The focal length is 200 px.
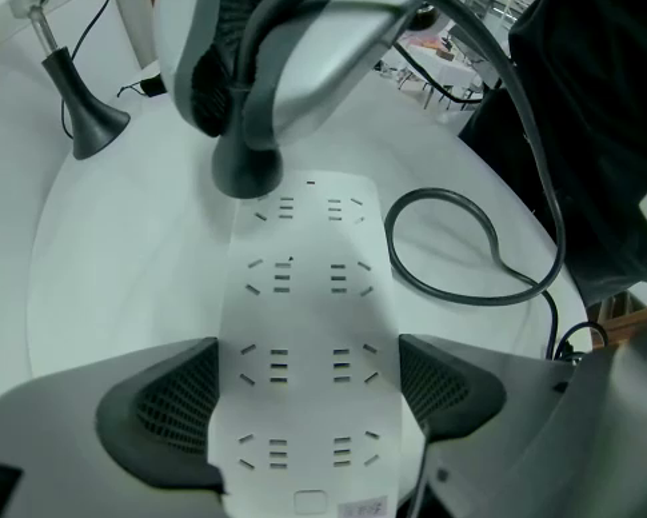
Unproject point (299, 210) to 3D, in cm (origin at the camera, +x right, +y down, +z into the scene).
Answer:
(-1.4, -2.9, 11.5)

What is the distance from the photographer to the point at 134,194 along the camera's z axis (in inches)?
5.18

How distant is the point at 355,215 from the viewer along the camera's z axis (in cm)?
11.9

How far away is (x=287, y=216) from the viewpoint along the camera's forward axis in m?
0.113

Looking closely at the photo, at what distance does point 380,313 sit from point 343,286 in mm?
24

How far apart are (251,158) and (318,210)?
6.2 centimetres

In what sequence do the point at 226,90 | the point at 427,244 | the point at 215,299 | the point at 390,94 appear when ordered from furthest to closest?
the point at 390,94 > the point at 427,244 > the point at 215,299 > the point at 226,90

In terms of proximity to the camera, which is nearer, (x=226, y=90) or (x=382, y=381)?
(x=226, y=90)

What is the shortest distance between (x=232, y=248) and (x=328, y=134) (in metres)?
0.156

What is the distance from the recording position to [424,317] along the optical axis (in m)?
0.131

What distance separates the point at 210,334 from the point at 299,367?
6.1 cm

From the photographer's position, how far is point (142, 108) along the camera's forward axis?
0.176m

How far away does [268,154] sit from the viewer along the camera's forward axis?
6.1 centimetres

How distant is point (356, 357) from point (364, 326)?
0.015 m

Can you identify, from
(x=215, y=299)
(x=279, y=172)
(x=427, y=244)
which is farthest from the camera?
(x=427, y=244)

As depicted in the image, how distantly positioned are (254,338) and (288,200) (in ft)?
0.258

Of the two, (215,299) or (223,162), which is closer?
(223,162)

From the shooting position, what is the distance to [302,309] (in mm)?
97

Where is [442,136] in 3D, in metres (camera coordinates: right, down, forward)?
(0.155, -0.153, 0.212)

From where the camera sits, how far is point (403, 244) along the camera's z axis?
0.148 meters

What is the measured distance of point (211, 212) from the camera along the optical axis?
0.446 feet

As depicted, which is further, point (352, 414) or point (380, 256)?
point (380, 256)

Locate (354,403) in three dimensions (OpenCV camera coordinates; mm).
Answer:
(15, 68, 85)
